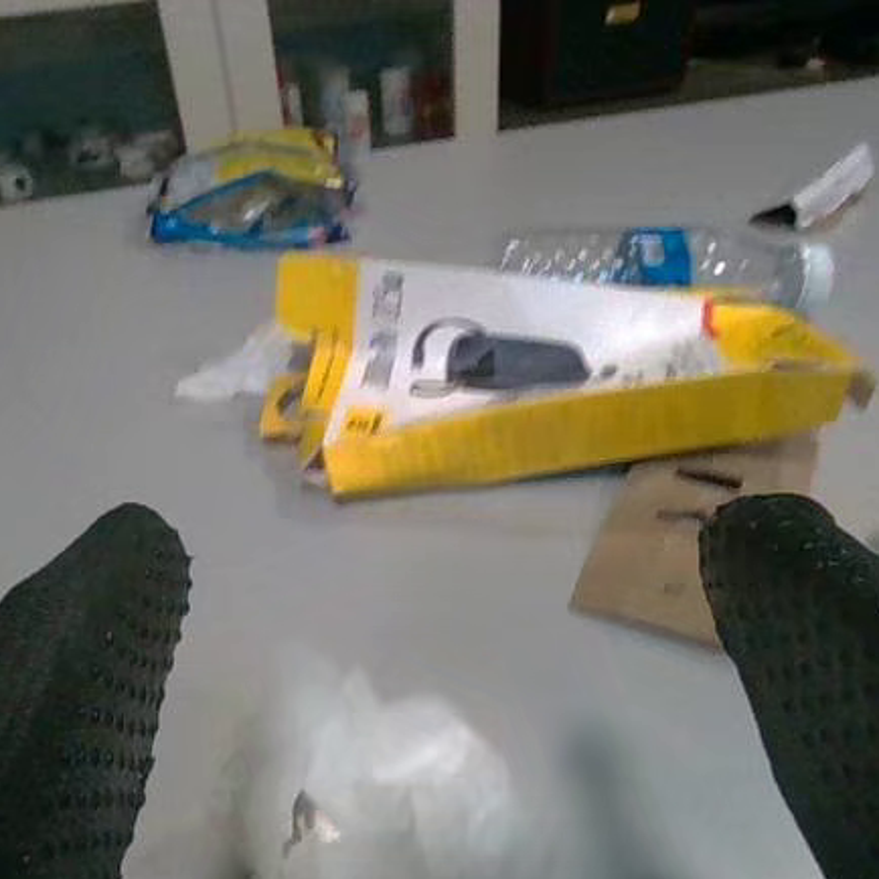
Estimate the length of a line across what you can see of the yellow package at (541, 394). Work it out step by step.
True size ≈ 19.2 cm
Endpoints: (306, 373), (831, 420)
Apparent size = sqrt((831 - 306)^2 + (420 - 373)^2) = 527 px
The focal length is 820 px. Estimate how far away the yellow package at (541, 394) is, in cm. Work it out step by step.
Distance from the camera = focal length * true size / apparent size = 820 * 19.2 / 527 = 29.9 cm
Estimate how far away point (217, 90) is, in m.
0.961
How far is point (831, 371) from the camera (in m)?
0.256
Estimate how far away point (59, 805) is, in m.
0.065
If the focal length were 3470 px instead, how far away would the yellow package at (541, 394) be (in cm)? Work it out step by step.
Distance from the camera = focal length * true size / apparent size = 3470 * 19.2 / 527 = 126.4 cm
